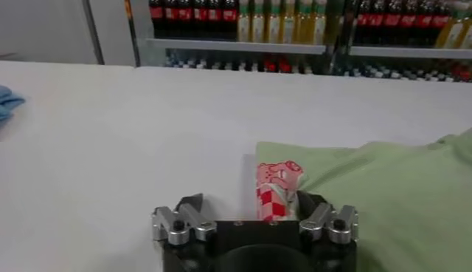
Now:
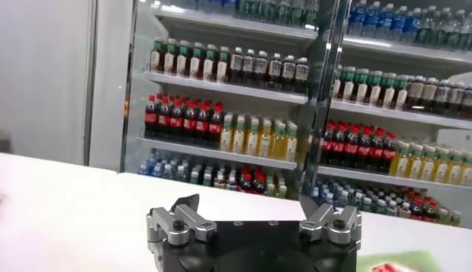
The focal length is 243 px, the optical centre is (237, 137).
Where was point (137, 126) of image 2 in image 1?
[145, 27]
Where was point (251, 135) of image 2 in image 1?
[272, 18]
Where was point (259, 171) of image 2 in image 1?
[284, 60]
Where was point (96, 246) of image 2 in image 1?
[128, 133]
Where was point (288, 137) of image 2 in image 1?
[316, 15]
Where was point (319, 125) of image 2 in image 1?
out of view
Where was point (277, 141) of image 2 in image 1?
[303, 22]
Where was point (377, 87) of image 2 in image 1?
out of view
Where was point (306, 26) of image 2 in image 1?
out of view
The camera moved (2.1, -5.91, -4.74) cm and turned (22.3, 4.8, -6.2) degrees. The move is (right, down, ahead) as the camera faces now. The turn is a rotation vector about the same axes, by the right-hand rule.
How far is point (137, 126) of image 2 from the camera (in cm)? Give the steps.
Same point in image 1: (145, 27)
Lens distortion: small
Corrected for the turn = (145, 27) rotated by (-22.3, -4.8, 6.2) degrees = (138, 117)
Disparity in y = 117 - 126 = -9 px, too small to triangulate
Depth ≈ 134.7 cm
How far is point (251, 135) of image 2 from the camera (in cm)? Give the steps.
Same point in image 1: (272, 18)
Lens distortion: small
Corrected for the turn = (272, 18) rotated by (-22.3, -4.8, 6.2) degrees = (255, 124)
Disparity in y = 124 - 135 = -11 px
Pixels from centre = 124 - 137 = -13 px
Depth = (focal length · move down - pixels from centre · move ahead) / disparity = (243 · (-5.91) - (-13) · (-4.74)) / (-11) = (-1436.13 - 61.62) / (-11) = -1497.75 / (-11) = 136.2 cm
